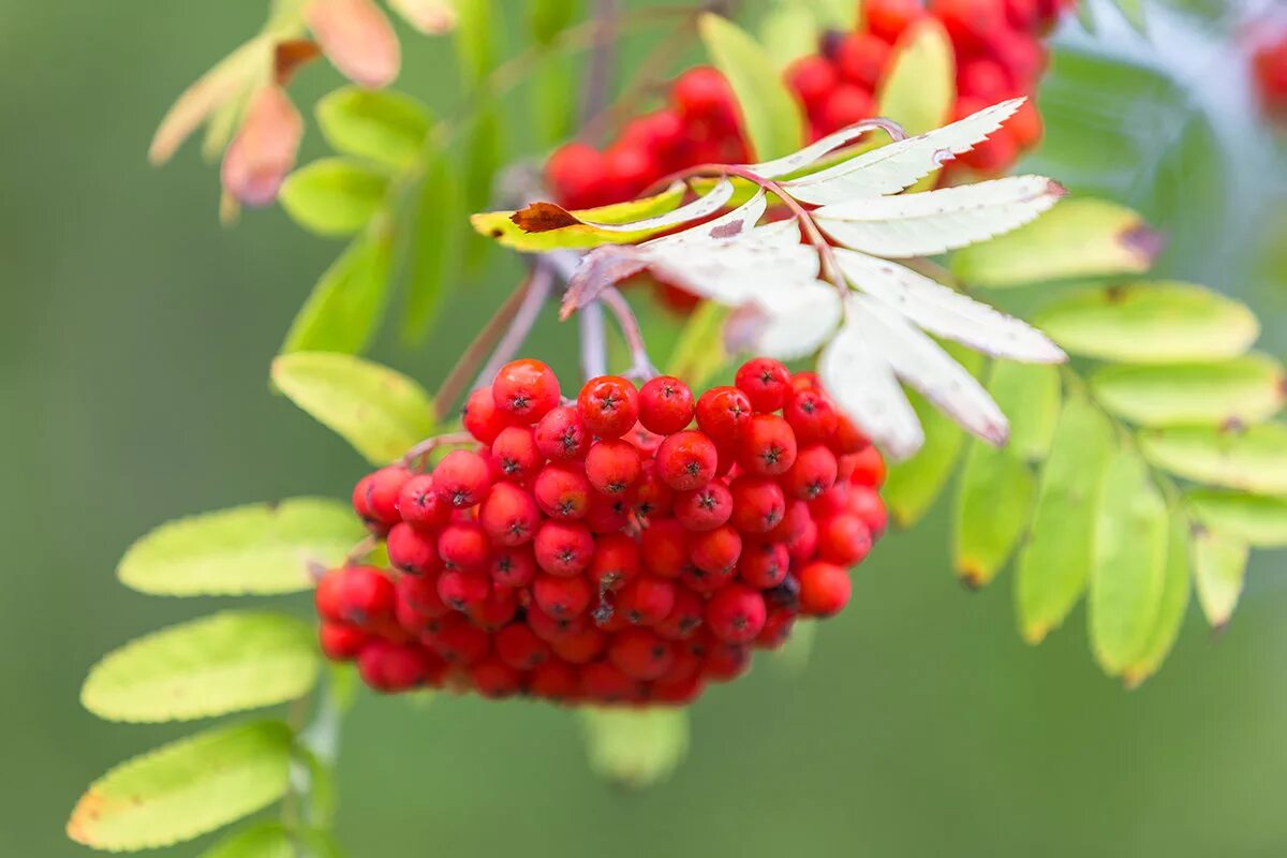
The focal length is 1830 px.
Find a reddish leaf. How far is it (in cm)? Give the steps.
Position in the image: (263, 148)
Edges: (243, 202), (283, 90)
Span in pixels = √((283 − 243)² + (202 − 90)²) = 119 px
True span ≈ 2.0 cm
Depth = focal length × true span ÷ span in pixels = 1830 × 2.0 ÷ 119 = 30.8 cm
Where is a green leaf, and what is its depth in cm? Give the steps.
Position in the image: (1063, 520)
Edges: (1035, 640), (1089, 401)
Span in pixels = √((1089 − 1035)² + (640 − 401)²) = 245 px
True span ≈ 4.1 cm
Depth = focal length × true span ÷ span in pixels = 1830 × 4.1 ÷ 245 = 30.6 cm
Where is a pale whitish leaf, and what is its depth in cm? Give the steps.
Position in the image: (937, 215)
Edges: (829, 233), (1063, 192)
Span in pixels = √((1063 − 829)² + (233 − 192)²) = 238 px
True span ≈ 3.1 cm
Depth = focal length × true span ÷ span in pixels = 1830 × 3.1 ÷ 238 = 23.8 cm
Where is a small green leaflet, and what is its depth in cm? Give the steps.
Position in the image: (243, 549)
Edges: (117, 570), (361, 529)
Span in pixels = √((361 − 117)² + (570 − 529)²) = 247 px
True span ≈ 4.1 cm
Depth = focal length × true span ÷ span in pixels = 1830 × 4.1 ÷ 247 = 30.4 cm
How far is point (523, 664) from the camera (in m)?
0.276
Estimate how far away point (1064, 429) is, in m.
0.312
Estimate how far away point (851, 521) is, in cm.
27.0
